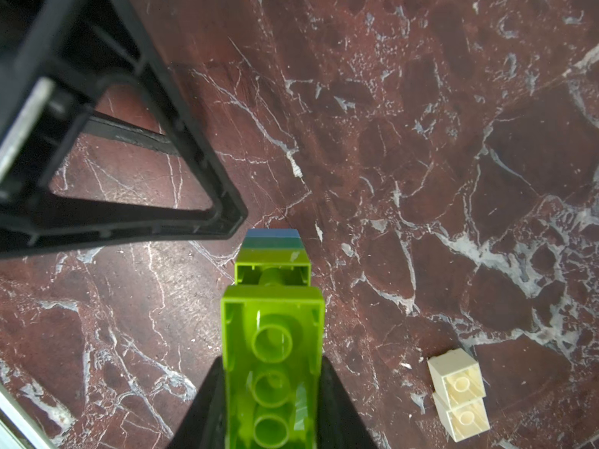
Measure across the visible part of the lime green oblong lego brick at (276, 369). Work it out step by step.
True size ≈ 3.0 cm
Edge pixels: (225, 369), (320, 369)
Size in the image = 320 − 225 = 95 px
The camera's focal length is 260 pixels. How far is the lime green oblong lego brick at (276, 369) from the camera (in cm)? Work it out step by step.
Depth = focal length × true size / size in the image = 260 × 3.0 / 95 = 8.2 cm
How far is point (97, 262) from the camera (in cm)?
20.7
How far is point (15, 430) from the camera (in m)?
0.23
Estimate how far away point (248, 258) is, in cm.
10.7
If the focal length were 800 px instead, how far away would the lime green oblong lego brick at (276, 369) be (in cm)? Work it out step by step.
Depth = focal length × true size / size in the image = 800 × 3.0 / 95 = 25.3 cm
